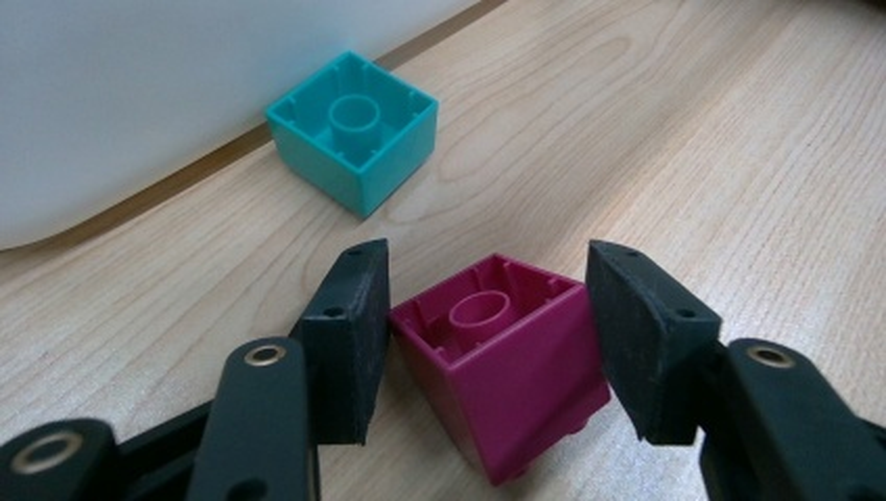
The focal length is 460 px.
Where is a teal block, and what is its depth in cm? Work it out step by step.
Pixel: (352, 130)
Edges: (307, 80), (406, 178)
Size in pixels = sqrt((406 - 307)^2 + (178 - 80)^2) = 139 px
True size ≈ 3.6 cm
Distance = focal length * true size / size in pixels = 460 * 3.6 / 139 = 11.9 cm
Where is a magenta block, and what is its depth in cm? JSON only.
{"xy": [502, 366], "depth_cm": 7.2}
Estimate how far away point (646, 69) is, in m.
0.17
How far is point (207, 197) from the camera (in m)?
0.13
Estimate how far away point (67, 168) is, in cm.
9.6
